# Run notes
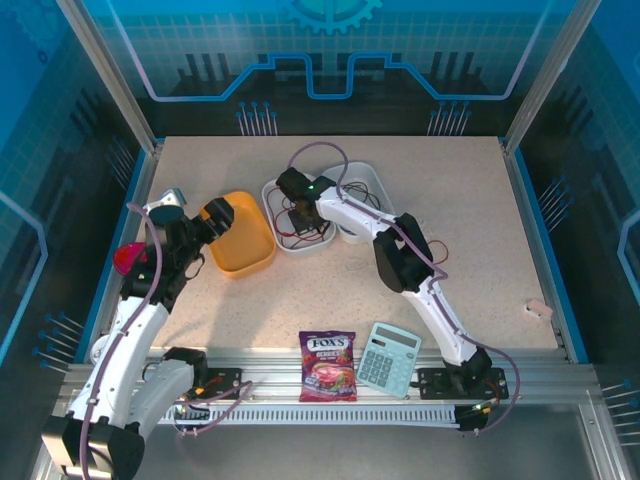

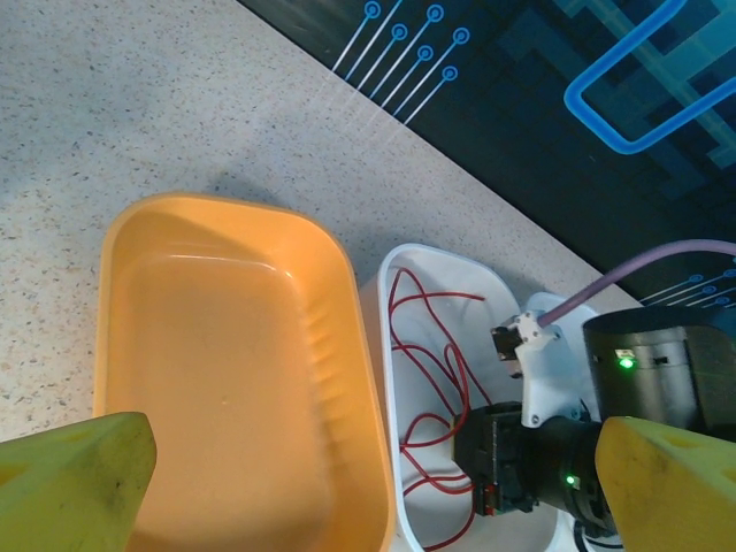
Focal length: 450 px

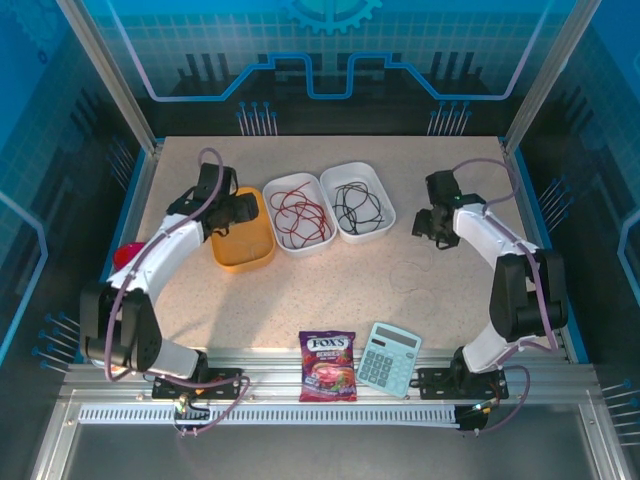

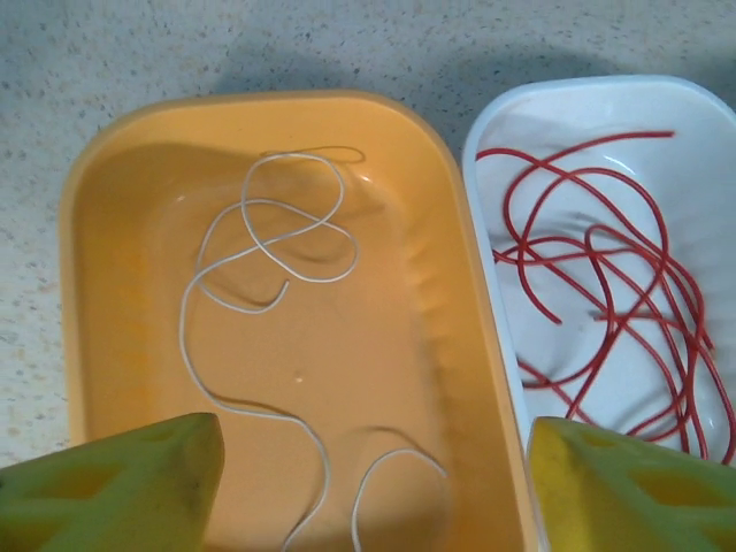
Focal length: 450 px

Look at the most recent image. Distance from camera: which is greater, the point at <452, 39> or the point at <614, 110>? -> The point at <452, 39>.
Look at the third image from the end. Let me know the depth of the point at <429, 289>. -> Approx. 44.5 centimetres.
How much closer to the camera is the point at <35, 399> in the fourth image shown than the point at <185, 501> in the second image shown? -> 5.5 centimetres.
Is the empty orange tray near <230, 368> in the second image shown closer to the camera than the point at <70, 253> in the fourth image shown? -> No.
